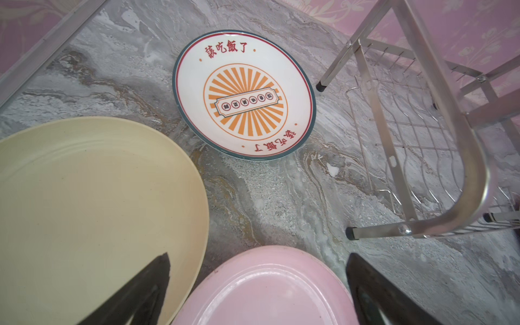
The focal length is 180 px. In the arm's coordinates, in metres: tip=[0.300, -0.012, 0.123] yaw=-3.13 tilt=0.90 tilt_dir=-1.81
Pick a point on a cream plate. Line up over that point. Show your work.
Cream plate: at (84, 202)
Where the gripper would land: (227, 251)
Offset right in the image ≈ -0.135 m
Offset up in the image ≈ 0.041 m
Image right, in the arm's axes = (cos(yaw), sin(yaw)) = (cos(-3.13), sin(-3.13)) = (-1.000, -0.012)
Image up, in the arm's axes = (-sin(yaw), cos(yaw)) = (0.012, -1.000)
Move = offset right * image right + offset up * image up = -0.135 * (-1.000, -0.012) + 0.041 * (0.012, -1.000) = (0.135, -0.039) m
Target = tip + move = (0.300, -0.012) + (0.135, -0.039) = (0.435, -0.051) m
Distance to move = sqrt(0.135^2 + (-0.039)^2) = 0.141 m
Lined up to begin with (within 0.02 m)? 0.141 >= 0.02, so no
